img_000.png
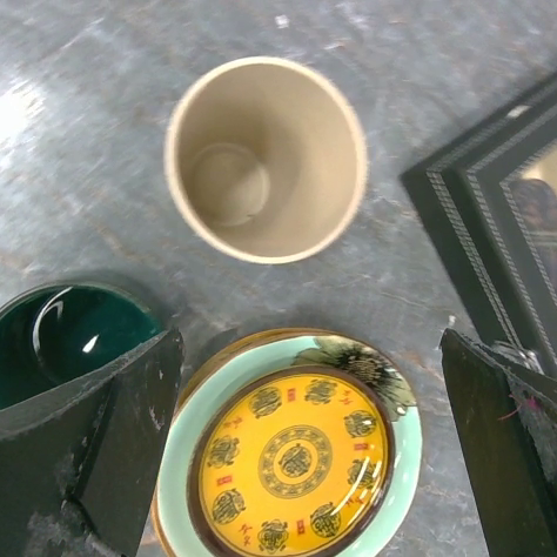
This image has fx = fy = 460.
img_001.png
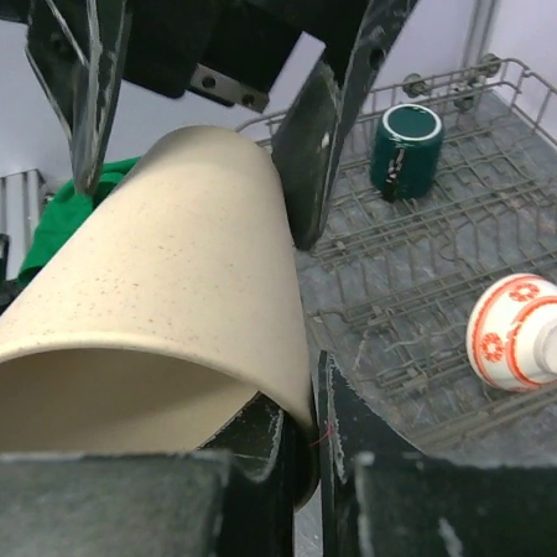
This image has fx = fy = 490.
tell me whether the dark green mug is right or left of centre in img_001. Right
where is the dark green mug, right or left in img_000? Left
